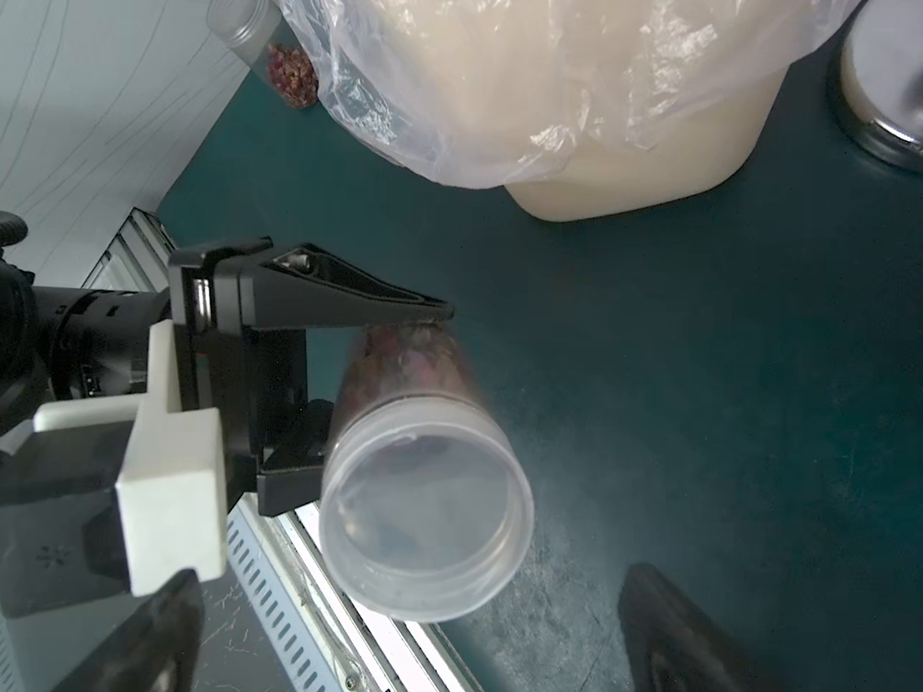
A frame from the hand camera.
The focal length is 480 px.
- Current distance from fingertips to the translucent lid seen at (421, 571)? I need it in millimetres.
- I estimate 40 millimeters.
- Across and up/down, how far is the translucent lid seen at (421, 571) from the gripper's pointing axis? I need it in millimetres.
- It's 3 millimeters to the right and 28 millimeters down.
